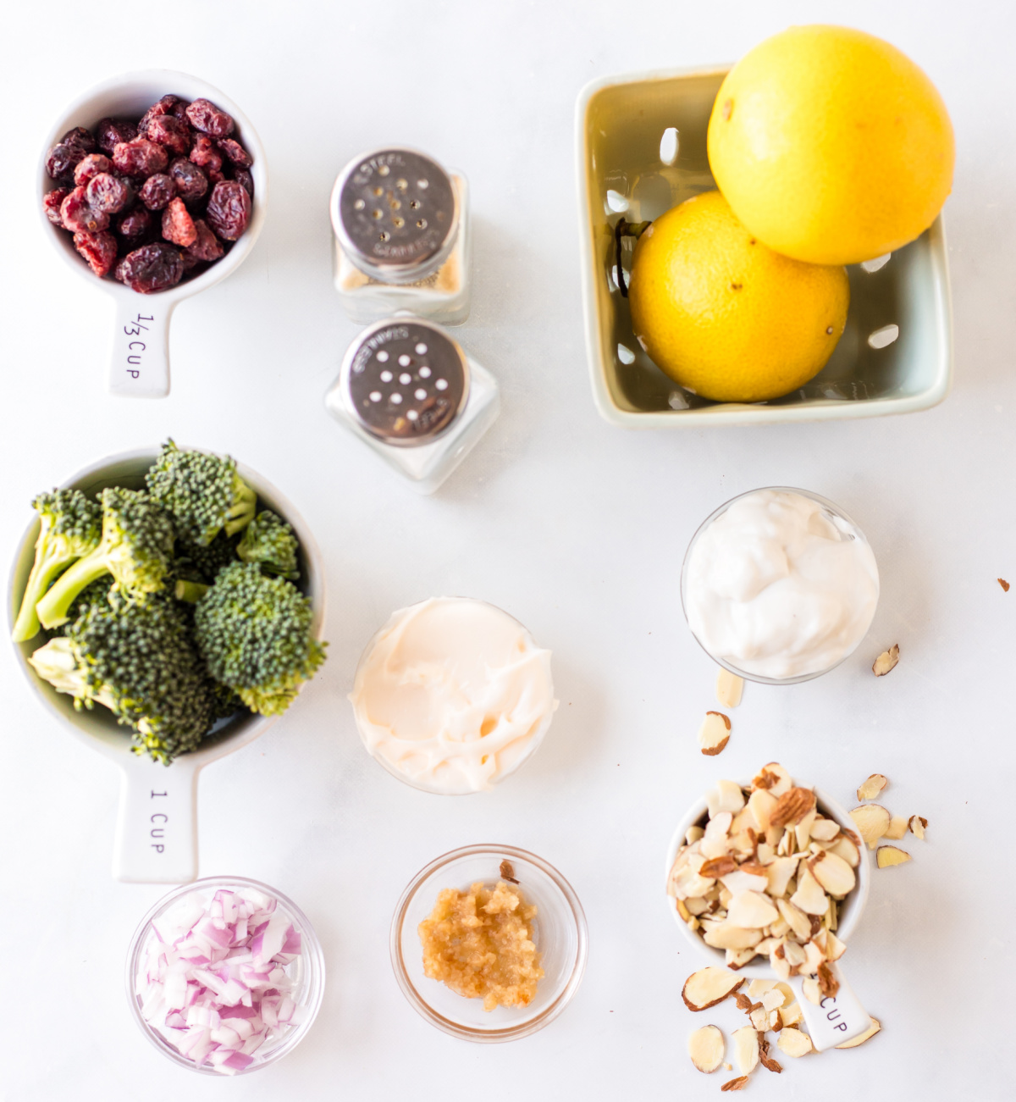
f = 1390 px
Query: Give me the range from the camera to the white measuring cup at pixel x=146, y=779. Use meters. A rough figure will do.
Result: 0.42 m
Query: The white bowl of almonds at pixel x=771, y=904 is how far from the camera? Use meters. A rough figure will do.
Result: 0.44 m
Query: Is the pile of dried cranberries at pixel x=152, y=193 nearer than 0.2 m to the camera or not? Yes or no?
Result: No
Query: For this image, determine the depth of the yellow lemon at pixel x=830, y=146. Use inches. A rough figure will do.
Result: 15 in
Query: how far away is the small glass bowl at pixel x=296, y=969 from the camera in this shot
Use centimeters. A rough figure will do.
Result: 48 cm
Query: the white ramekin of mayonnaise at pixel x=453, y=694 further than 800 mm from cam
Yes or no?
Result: No
